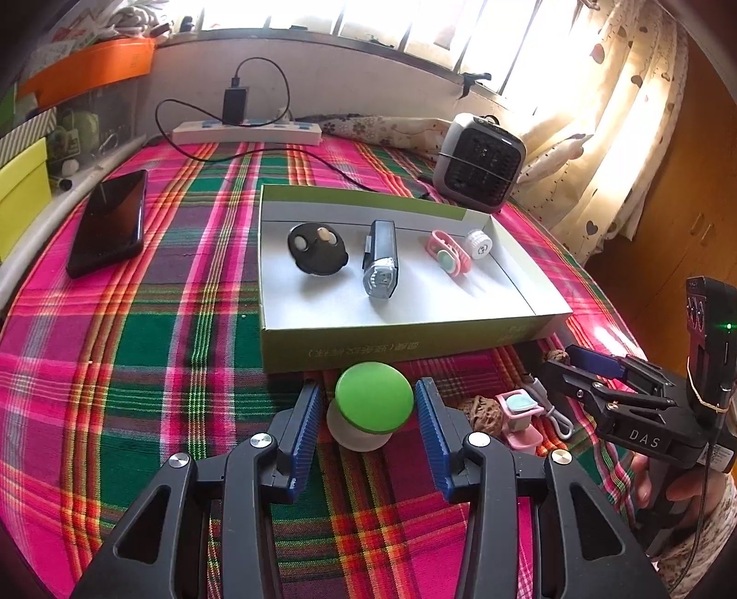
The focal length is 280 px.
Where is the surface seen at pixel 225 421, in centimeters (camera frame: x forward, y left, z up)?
(11.4, 6.6, -5.1)

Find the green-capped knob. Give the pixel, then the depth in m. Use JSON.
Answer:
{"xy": [373, 403], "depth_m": 0.109}

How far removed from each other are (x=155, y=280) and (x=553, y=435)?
0.293m

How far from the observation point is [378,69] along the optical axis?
417mm

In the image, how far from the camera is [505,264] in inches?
10.63

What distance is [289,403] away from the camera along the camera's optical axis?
0.428 feet

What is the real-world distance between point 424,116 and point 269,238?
52.6cm

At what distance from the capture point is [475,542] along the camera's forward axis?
4.3cm

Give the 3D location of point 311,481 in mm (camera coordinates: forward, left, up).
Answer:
(108, 25, -74)

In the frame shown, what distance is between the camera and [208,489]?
6.1 cm

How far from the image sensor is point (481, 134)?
302 mm

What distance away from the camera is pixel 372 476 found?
116 mm

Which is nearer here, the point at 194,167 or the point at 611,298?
the point at 194,167

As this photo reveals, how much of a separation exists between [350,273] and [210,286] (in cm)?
9.8

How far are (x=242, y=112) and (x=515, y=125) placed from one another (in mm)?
646

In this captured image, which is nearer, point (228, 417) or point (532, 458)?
point (532, 458)

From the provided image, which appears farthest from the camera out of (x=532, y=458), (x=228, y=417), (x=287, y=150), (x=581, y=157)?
(x=581, y=157)

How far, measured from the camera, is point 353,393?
11.0 centimetres
